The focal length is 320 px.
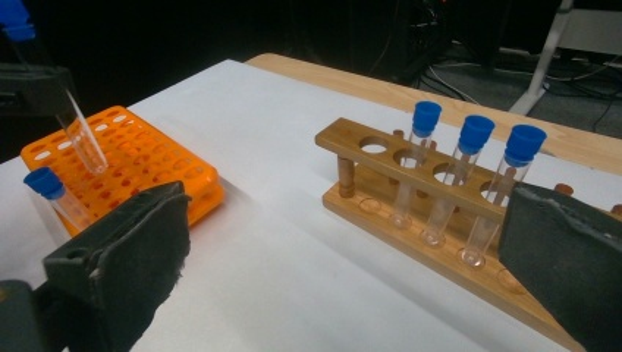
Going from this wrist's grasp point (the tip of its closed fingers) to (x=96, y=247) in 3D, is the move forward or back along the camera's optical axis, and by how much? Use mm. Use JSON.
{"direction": "back", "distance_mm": 55}

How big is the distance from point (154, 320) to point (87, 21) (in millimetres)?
1039

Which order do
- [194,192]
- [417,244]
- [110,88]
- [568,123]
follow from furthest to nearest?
[568,123]
[110,88]
[194,192]
[417,244]

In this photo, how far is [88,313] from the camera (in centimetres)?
5.6

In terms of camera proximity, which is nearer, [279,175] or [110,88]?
[279,175]

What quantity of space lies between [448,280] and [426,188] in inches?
3.40

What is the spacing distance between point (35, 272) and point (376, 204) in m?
0.323

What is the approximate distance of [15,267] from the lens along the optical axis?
11.89 inches

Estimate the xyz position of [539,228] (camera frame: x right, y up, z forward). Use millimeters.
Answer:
(54, -12, 74)

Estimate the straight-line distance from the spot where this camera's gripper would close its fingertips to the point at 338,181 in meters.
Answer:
0.204

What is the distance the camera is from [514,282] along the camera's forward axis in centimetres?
22.1

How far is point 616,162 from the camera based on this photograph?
33.8 centimetres

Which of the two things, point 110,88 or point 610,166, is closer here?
point 610,166

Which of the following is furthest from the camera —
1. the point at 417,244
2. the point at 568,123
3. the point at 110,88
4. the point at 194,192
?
the point at 568,123

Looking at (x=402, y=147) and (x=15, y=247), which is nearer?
(x=402, y=147)

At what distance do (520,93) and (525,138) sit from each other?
1.739 meters

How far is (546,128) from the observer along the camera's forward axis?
1.297 feet

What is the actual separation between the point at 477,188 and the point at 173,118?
0.438 metres

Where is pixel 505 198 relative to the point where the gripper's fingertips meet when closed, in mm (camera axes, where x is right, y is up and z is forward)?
(107, -5, 75)

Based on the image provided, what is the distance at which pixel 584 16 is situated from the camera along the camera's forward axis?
1234 mm

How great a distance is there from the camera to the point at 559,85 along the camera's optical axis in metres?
1.549

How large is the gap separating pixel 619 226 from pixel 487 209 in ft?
0.422

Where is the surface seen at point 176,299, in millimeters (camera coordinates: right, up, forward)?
(-108, -101, 258)

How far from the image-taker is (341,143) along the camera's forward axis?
0.246 meters

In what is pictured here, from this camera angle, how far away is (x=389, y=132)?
0.394 metres

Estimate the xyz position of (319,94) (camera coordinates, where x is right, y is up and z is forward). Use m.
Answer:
(0.014, 0.126, 0.488)

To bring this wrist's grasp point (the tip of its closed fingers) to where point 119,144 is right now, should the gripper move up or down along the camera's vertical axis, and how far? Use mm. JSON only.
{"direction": "up", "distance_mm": 44}
